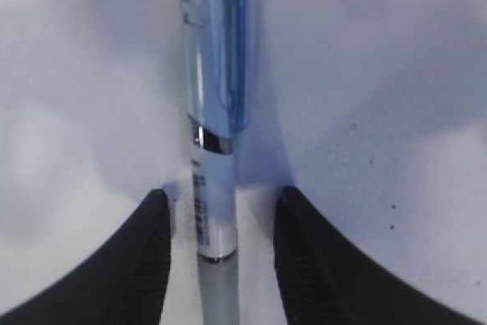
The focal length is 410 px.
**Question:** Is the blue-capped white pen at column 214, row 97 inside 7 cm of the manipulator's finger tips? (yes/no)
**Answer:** Yes.

